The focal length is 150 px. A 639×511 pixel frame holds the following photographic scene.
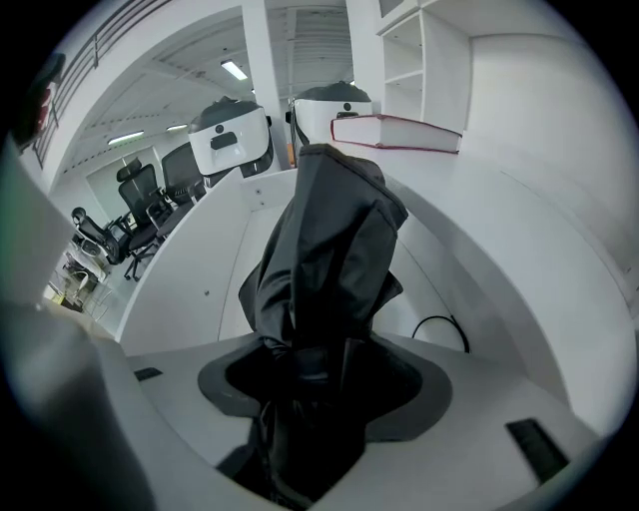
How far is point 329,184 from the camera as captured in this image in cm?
6.6

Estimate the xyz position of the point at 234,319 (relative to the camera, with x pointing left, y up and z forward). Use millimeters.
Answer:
(106, -77, 159)

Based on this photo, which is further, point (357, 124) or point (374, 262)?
point (357, 124)

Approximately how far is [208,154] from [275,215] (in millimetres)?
727

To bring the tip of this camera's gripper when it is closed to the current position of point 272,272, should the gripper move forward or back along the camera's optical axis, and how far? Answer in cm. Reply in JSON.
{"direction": "back", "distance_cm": 1.9}

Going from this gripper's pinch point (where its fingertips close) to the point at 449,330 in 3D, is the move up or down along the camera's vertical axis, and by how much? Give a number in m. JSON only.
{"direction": "down", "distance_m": 0.034}

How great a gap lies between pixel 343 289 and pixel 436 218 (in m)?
0.076

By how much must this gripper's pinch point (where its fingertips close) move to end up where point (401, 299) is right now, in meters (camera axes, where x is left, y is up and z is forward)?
(-0.104, -0.001, 0.060)

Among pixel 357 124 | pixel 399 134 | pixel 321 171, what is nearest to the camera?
pixel 321 171

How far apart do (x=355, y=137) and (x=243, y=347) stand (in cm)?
33.5

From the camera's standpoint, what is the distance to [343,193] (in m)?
0.069

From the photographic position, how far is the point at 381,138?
0.186m

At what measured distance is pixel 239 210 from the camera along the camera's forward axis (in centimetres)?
26.5

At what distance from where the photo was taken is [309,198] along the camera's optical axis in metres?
0.065

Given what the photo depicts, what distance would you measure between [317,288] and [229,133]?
2.966 ft

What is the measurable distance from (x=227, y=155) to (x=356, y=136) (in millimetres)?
766

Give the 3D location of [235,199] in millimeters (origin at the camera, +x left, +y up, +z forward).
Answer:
(165, 109, 253)

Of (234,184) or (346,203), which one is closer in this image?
(346,203)

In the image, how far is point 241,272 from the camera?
20.7cm

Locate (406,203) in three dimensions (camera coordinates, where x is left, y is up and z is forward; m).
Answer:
(-0.067, 0.042, 0.107)

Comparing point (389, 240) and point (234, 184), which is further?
point (234, 184)

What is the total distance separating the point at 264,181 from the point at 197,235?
0.653ft

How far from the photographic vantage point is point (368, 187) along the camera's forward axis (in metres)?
0.071

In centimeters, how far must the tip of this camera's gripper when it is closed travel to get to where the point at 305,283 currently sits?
5.1

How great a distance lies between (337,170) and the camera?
0.065 metres

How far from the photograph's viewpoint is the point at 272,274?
87 mm

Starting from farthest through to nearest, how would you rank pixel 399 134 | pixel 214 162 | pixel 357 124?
1. pixel 214 162
2. pixel 357 124
3. pixel 399 134
